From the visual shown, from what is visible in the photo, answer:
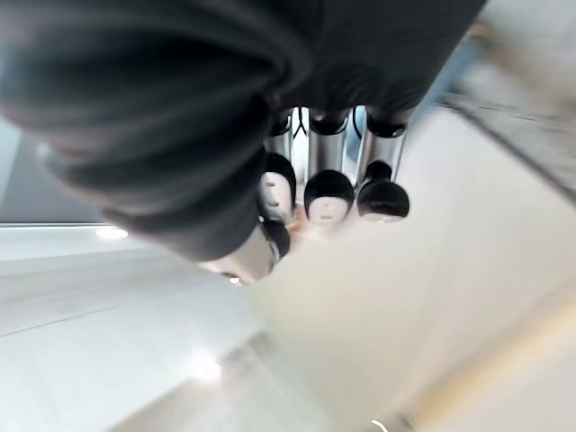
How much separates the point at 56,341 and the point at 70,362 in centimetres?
13.4

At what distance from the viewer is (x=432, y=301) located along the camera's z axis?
4.725ft

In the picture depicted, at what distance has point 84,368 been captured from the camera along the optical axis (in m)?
1.321

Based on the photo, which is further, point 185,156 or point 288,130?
point 288,130

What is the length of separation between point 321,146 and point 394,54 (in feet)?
0.201

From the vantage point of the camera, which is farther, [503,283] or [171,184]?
[503,283]

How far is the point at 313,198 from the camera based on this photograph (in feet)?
0.406

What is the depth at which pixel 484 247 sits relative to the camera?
1296 millimetres

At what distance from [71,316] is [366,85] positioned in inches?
73.61

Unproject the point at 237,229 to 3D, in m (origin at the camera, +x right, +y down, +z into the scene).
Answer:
(-0.014, 0.001, 0.087)

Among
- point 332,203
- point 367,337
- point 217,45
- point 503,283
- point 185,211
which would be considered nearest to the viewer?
point 217,45

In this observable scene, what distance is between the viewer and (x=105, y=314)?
1.558 m

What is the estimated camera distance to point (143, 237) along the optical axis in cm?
8.2

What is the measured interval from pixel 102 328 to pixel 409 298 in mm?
1702

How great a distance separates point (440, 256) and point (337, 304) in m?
0.685

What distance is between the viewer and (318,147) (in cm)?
13.3

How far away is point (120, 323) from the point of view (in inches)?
61.28

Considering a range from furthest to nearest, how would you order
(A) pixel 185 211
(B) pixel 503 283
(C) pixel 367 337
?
1. (C) pixel 367 337
2. (B) pixel 503 283
3. (A) pixel 185 211

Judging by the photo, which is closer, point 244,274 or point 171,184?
point 171,184

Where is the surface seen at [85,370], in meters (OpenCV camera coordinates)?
(-0.950, 0.697, 1.319)

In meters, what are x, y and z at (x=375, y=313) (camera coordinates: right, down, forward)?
(0.566, 0.516, 1.628)

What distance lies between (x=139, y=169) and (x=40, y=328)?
1.814 metres

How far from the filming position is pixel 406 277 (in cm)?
152.3
